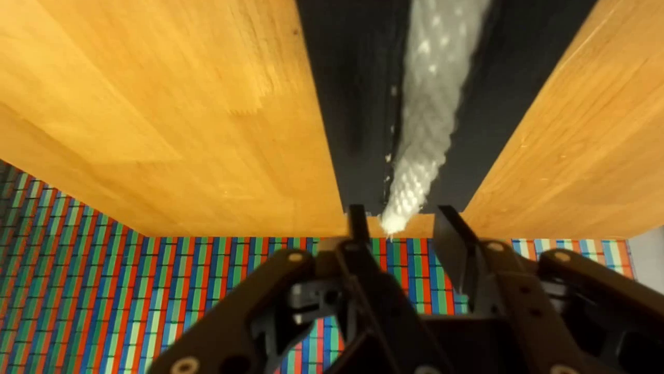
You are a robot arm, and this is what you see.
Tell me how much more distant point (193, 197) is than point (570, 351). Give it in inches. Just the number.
11.5
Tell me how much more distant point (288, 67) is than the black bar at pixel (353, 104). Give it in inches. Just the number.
2.7
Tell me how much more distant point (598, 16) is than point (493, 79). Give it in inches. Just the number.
2.0
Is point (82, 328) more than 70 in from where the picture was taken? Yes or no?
no
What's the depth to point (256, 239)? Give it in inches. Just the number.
31.3
